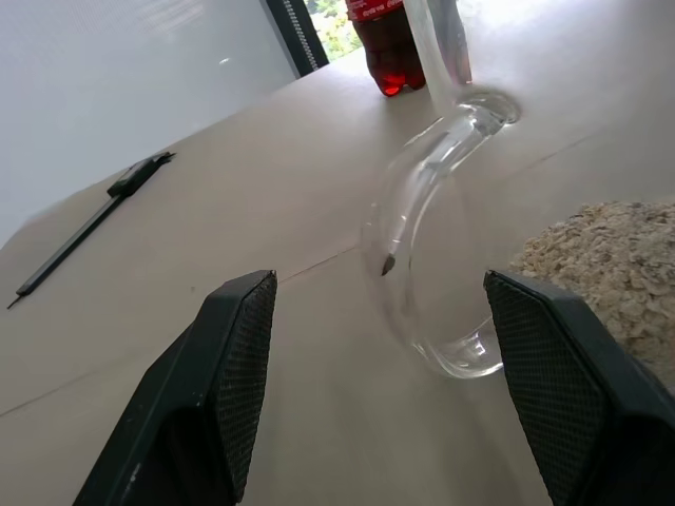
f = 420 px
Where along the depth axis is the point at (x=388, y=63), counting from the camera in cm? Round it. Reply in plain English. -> Maybe 33 cm.
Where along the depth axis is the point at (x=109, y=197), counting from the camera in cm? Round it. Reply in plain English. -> Maybe 48 cm.
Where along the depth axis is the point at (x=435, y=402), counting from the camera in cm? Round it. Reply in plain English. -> Maybe 12 cm.
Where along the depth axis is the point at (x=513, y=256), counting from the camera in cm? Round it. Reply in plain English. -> Maybe 14 cm.
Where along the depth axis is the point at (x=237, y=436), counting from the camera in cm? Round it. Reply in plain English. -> Maybe 7 cm.
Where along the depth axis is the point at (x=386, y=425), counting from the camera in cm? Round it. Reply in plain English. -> Maybe 12 cm.
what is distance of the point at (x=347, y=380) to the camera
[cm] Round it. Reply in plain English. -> It's roughly 13 cm from the lens.
